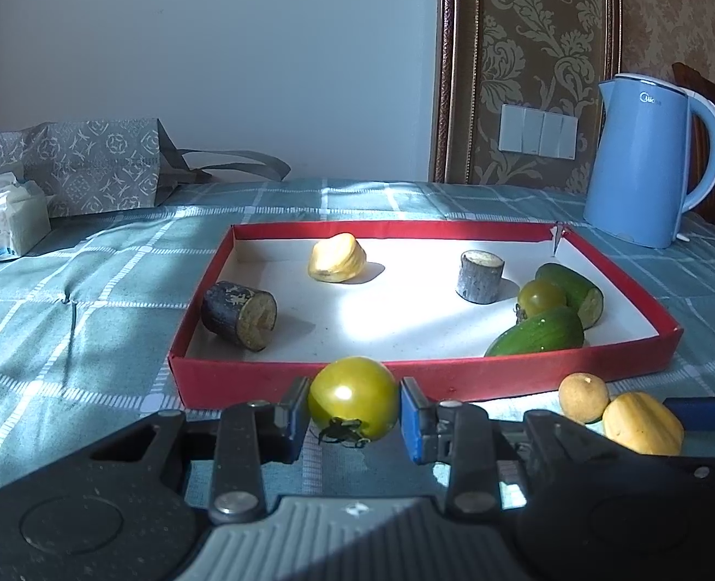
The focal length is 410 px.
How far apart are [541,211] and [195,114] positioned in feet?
2.089

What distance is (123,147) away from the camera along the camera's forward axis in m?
0.438

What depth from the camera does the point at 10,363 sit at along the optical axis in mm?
200

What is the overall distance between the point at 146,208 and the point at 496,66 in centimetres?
62.6

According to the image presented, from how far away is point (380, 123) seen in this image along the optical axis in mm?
720

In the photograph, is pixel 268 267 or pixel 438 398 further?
pixel 268 267

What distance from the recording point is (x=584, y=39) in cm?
60.1

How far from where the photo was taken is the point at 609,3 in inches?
21.76

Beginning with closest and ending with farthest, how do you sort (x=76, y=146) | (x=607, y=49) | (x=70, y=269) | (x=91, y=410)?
(x=91, y=410), (x=70, y=269), (x=76, y=146), (x=607, y=49)

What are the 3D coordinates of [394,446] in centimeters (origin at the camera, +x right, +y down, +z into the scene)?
(1.7, 7.3, 18.1)

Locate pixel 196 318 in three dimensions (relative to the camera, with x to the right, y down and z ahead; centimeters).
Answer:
(-9.4, 1.7, 22.4)

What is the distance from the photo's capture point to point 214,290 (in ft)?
0.762

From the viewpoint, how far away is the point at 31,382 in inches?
7.51

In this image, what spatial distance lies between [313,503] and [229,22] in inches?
31.61

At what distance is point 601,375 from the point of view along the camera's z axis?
0.209 metres

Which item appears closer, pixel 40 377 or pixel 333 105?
pixel 40 377

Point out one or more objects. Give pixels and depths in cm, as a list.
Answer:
- blue electric kettle (648, 159): 41.9 cm
- greenish-yellow round tomato (354, 397): 12.7 cm
- white floor (396, 327): 26.6 cm

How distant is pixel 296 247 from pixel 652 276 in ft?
1.265
